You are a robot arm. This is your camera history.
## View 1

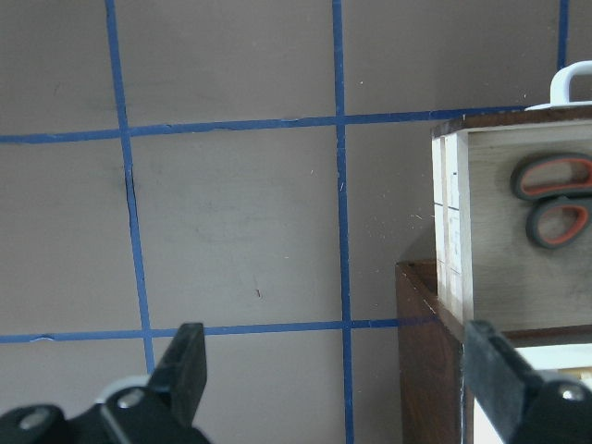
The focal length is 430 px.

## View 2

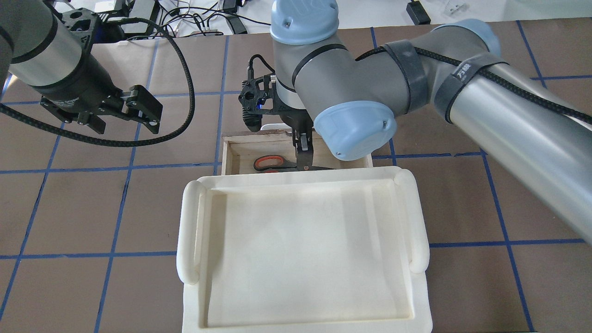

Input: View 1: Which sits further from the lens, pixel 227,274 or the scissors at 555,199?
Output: pixel 227,274
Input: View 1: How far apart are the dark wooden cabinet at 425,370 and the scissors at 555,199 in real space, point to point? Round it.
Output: 19 centimeters
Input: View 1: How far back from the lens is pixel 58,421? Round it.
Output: 9 centimeters
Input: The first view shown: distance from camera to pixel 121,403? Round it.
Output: 10 centimeters
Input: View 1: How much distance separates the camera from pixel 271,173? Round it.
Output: 48 centimeters
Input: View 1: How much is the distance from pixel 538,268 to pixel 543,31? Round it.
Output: 26 centimeters
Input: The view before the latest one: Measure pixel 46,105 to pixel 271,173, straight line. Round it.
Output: 26 centimeters
